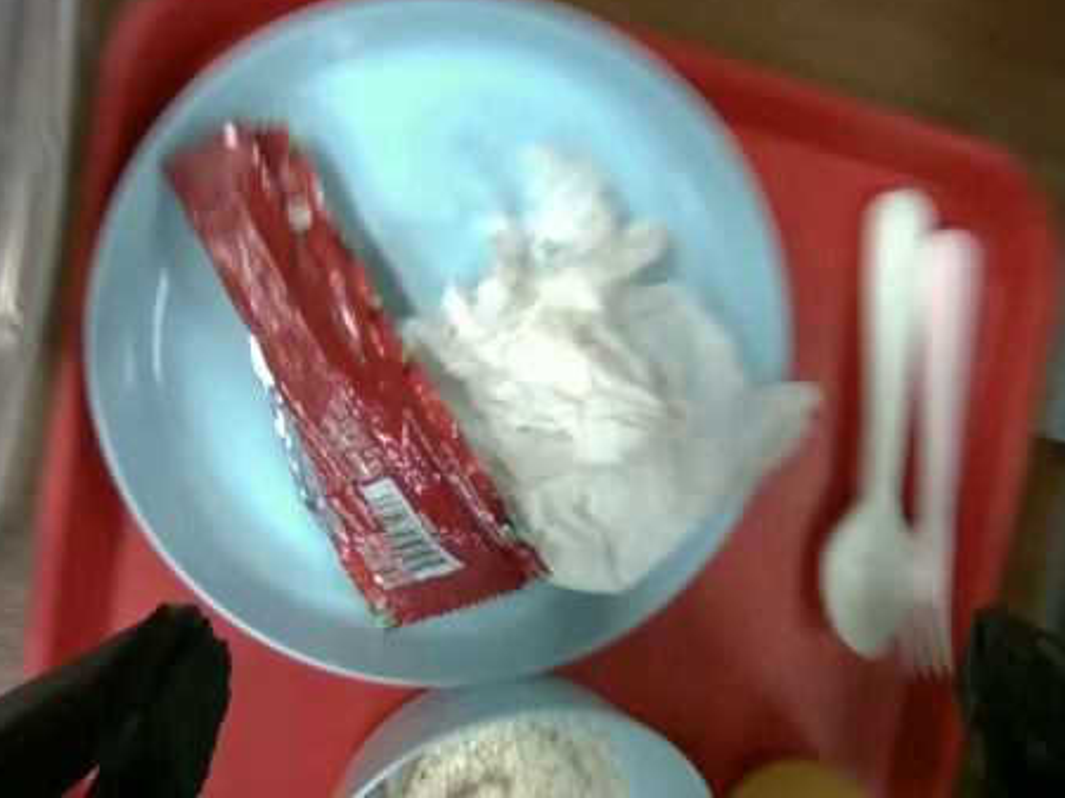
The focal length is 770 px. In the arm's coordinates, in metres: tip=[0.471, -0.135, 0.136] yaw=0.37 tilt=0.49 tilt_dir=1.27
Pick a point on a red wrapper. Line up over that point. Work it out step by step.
Red wrapper: at (431, 550)
Spot straight below the gripper: (460, 477)
Gap right in the image ~ -0.006 m
Gap up in the image ~ -0.020 m
Image right, in the arm's axes = (cos(yaw), sin(yaw)) = (cos(0.37), sin(0.37)) = (0.932, 0.362)
Image up, in the arm's axes = (-sin(yaw), cos(yaw)) = (-0.362, 0.932)
Move = gap right * image right + gap up * image up = -0.006 * (0.932, 0.362) + (-0.020) * (-0.362, 0.932) = (0.002, -0.021) m
Goal = tip + move = (0.471, -0.135) + (0.002, -0.021) = (0.473, -0.156) m
Distance to move = sqrt(0.002**2 + (-0.021)**2) = 0.021 m
Already lined up (within 0.02 m)? 0.021 >= 0.02, so no
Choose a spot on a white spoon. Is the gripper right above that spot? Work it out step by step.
White spoon: at (867, 550)
Spot straight below the gripper: (460, 477)
Gap right in the image ~ 0.143 m
Gap up in the image ~ -0.040 m
Image right, in the arm's axes = (cos(yaw), sin(yaw)) = (cos(0.37), sin(0.37)) = (0.932, 0.362)
Image up, in the arm's axes = (-sin(yaw), cos(yaw)) = (-0.362, 0.932)
Move = gap right * image right + gap up * image up = 0.143 * (0.932, 0.362) + (-0.040) * (-0.362, 0.932) = (0.148, 0.014) m
Goal = tip + move = (0.471, -0.135) + (0.148, 0.014) = (0.619, -0.121) m
Distance to move = sqrt(0.148**2 + 0.014**2) = 0.149 m
Lined up (within 0.02 m)? 0.149 >= 0.02, so no
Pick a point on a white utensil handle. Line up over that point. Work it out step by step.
White utensil handle: at (900, 216)
Spot straight below the gripper: (460, 477)
Gap right in the image ~ 0.149 m
Gap up in the image ~ 0.074 m
Image right, in the arm's axes = (cos(yaw), sin(yaw)) = (cos(0.37), sin(0.37)) = (0.932, 0.362)
Image up, in the arm's axes = (-sin(yaw), cos(yaw)) = (-0.362, 0.932)
Move = gap right * image right + gap up * image up = 0.149 * (0.932, 0.362) + 0.074 * (-0.362, 0.932) = (0.112, 0.123) m
Goal = tip + move = (0.471, -0.135) + (0.112, 0.123) = (0.583, -0.012) m
Distance to move = sqrt(0.112**2 + 0.123**2) = 0.166 m
Already lined up (within 0.02 m)? 0.166 >= 0.02, so no
